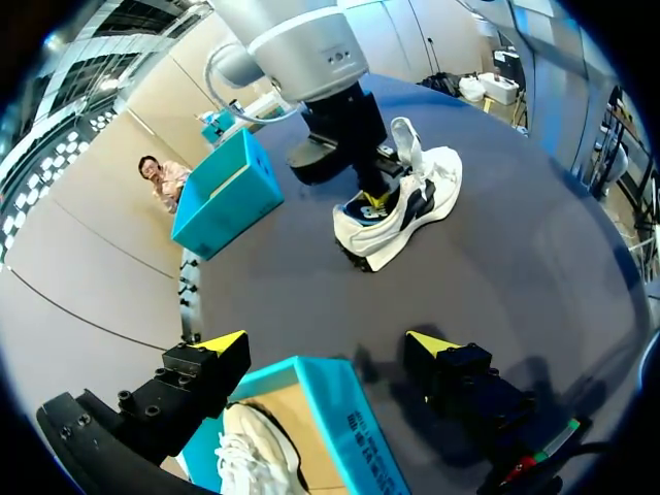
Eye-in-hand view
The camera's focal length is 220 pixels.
The camera sees the shoe seen at <407, 201> at a depth of 28.6 centimetres.
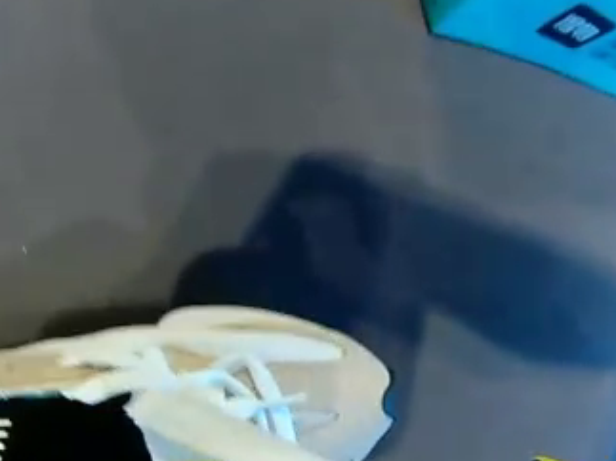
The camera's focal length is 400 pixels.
The camera sees pixel <586, 402> at a depth of 27.1 centimetres.
